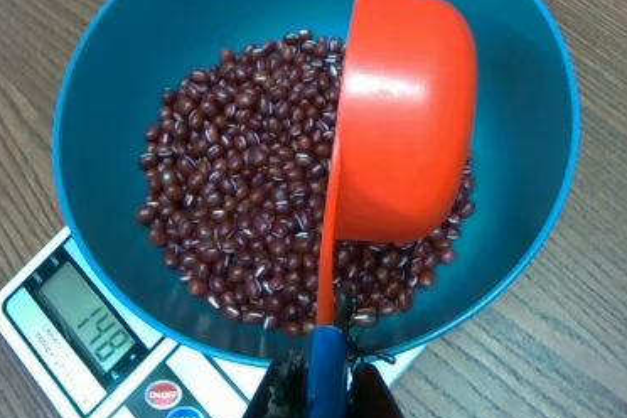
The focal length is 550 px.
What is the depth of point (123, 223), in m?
0.19
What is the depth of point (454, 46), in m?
0.14
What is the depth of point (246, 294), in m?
0.19
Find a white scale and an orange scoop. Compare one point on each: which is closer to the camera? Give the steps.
White scale: at (149, 400), depth ≈ 22.5 cm
Orange scoop: at (407, 98), depth ≈ 13.7 cm
Comparison: 13.7 < 22.5
Closer: orange scoop
